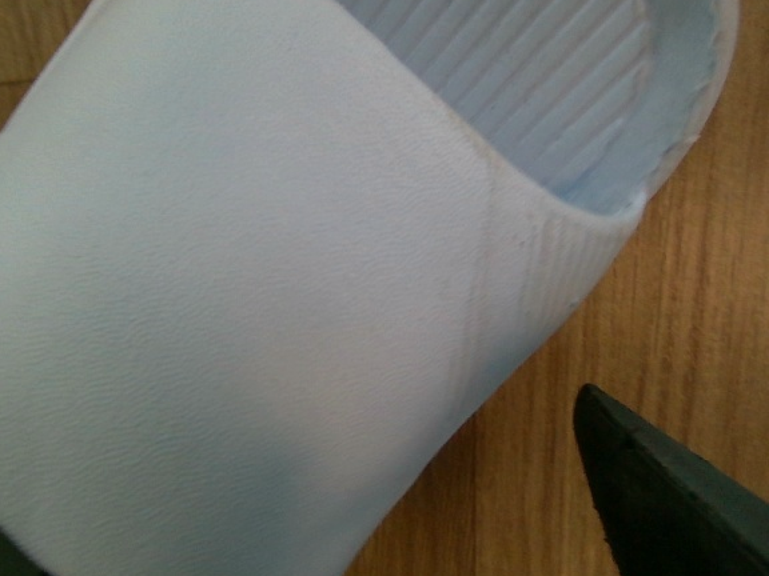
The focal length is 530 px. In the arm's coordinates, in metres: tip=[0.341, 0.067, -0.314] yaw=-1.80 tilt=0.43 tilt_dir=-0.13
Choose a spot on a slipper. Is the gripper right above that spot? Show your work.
Slipper: at (298, 194)
Spot straight below the gripper: (383, 398)
Offset right in the image ≈ -0.012 m
Offset up in the image ≈ 0.035 m
Image right, in the arm's axes = (cos(yaw), sin(yaw)) = (cos(-1.80), sin(-1.80)) = (-0.227, -0.974)
Image up, in the arm's axes = (-sin(yaw), cos(yaw)) = (0.974, -0.227)
Move = offset right · image right + offset up · image up = -0.012 · (-0.227, -0.974) + 0.035 · (0.974, -0.227) = (0.037, 0.004) m
New position = tip + move = (0.341, 0.067) + (0.037, 0.004) = (0.378, 0.071) m
Distance to move = √(0.037² + 0.004²) = 0.037 m
Lined up (within 0.02 m)? 0.037 ≥ 0.02, so no
